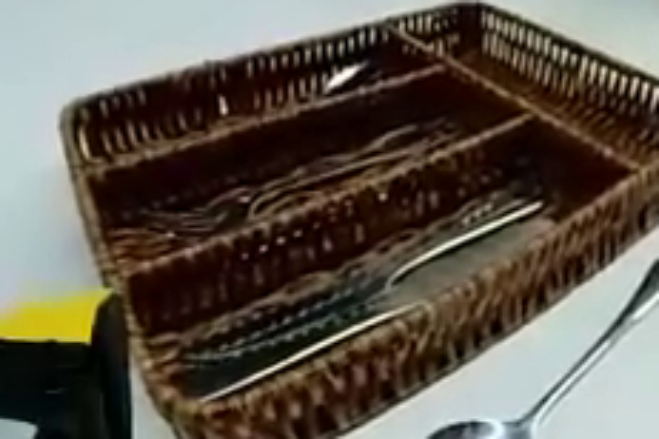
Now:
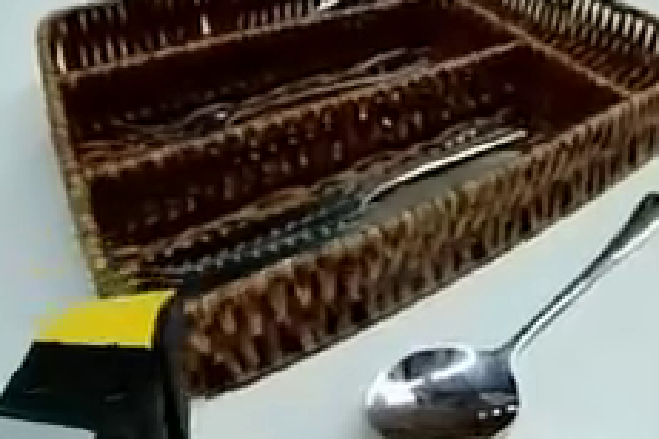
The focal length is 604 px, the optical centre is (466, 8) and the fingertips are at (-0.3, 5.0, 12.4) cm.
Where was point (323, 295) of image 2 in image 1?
[355, 379]
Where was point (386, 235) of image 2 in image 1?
[410, 325]
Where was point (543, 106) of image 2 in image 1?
[555, 173]
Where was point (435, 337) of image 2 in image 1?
[460, 412]
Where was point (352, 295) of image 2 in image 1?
[381, 376]
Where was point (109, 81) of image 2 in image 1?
[136, 172]
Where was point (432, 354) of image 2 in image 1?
[458, 428]
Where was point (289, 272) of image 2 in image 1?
[322, 360]
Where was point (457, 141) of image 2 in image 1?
[474, 216]
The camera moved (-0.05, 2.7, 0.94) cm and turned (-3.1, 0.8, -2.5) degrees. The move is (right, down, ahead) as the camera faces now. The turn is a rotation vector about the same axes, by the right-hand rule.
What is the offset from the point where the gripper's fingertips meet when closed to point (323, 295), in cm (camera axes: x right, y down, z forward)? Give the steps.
Match in image 1: (355, 379)
Lens distortion: too large to triangulate
Estimated depth ≈ 18.7 cm
Right of the camera ≈ -4.9 cm
Down from the camera ≈ 9.9 cm
Offset = (right, down, depth) − fingertips = (-4.9, 9.9, 18.7) − (-0.3, 5.0, 12.4) = (-4.6, 4.9, 6.3) cm
Would the fingertips close on that exact spot? no
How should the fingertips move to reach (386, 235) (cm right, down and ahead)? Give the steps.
Match in image 1: (410, 325)
Lens distortion: too large to triangulate
Estimated depth ≈ 19.7 cm
Right of the camera ≈ -2.8 cm
Down from the camera ≈ 7.8 cm
Offset = (right, down, depth) − fingertips = (-2.8, 7.8, 19.7) − (-0.3, 5.0, 12.4) = (-2.5, 2.8, 7.3) cm
Would the fingertips close on that exact spot? no
